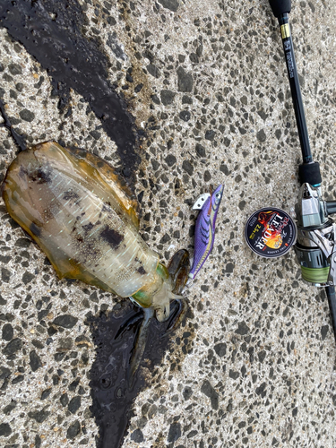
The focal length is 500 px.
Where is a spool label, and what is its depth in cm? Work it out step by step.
Pixel: (270, 232)
Endpoints: (245, 228), (296, 237)
Size in pixels = √((296 − 245)² + (237 − 228)²) = 52 px
True size ≈ 5.7 cm
Depth = focal length × true size / size in pixels = 500 × 5.7 / 52 = 54.8 cm
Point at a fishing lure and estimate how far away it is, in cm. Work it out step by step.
Pixel: (205, 228)
Endpoints: (193, 279), (219, 185)
Size in pixels = √((219 − 193)² + (279 − 185)²) = 98 px
True size ≈ 10.2 cm
Depth = focal length × true size / size in pixels = 500 × 10.2 / 98 = 52.0 cm
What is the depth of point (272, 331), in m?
0.573
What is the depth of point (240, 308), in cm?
55.6
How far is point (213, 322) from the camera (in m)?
0.541
